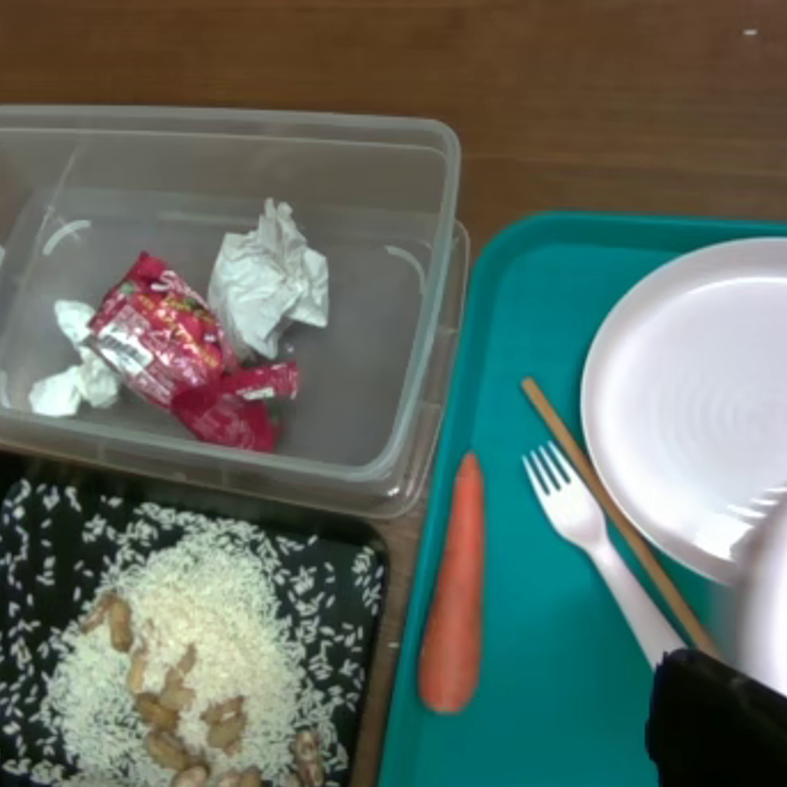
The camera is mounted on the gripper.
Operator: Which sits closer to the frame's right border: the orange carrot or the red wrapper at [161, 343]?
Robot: The orange carrot
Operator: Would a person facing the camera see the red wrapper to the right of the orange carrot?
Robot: Yes
